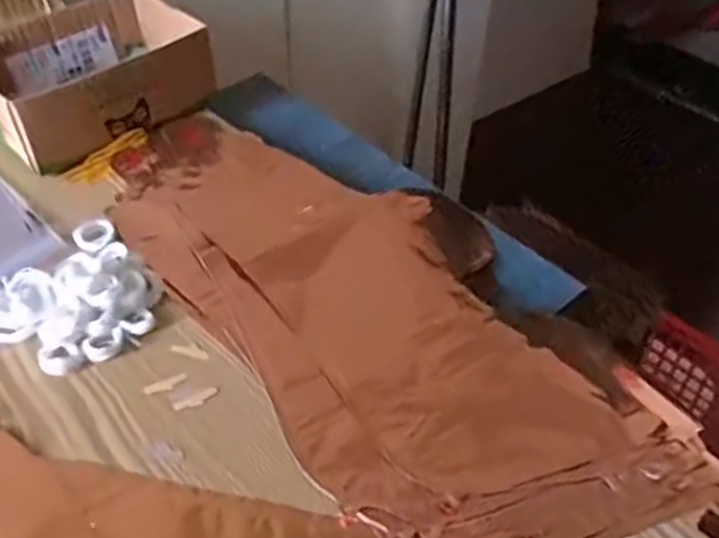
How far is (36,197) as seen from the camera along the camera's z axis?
0.580 m

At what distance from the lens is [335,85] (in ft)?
3.761

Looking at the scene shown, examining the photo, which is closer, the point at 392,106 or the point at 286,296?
the point at 286,296

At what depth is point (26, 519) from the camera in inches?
15.69

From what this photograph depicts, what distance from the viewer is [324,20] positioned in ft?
3.545

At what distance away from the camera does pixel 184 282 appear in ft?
1.709

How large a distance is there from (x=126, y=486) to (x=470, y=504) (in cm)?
19.2

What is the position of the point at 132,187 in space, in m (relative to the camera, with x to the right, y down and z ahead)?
(-0.181, -0.065, 0.586)

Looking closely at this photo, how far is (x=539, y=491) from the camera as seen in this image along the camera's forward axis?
41.7 centimetres

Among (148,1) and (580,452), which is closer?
(580,452)

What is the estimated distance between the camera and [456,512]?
403mm

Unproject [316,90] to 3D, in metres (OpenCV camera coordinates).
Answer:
(-0.067, -0.273, 1.137)

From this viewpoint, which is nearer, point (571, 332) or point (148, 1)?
point (571, 332)

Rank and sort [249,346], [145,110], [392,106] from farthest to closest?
1. [392,106]
2. [145,110]
3. [249,346]

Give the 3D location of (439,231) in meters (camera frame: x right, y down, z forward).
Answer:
(0.063, -0.029, 0.586)

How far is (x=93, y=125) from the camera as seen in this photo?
61.1 cm

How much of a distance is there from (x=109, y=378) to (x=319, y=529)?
0.550 feet

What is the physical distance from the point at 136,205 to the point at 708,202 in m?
1.721

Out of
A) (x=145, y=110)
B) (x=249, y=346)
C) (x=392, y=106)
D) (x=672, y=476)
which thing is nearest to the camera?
(x=672, y=476)

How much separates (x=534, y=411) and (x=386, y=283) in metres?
0.134

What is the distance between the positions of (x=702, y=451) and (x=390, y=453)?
184mm

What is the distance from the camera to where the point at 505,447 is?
1.425 feet

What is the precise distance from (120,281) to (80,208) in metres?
0.113
